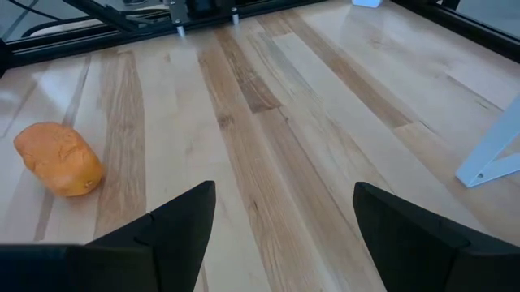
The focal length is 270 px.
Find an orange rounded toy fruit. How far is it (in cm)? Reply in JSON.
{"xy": [58, 155], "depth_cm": 23.0}
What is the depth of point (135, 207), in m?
0.245
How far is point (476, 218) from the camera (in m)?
0.212
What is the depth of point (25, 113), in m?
0.359
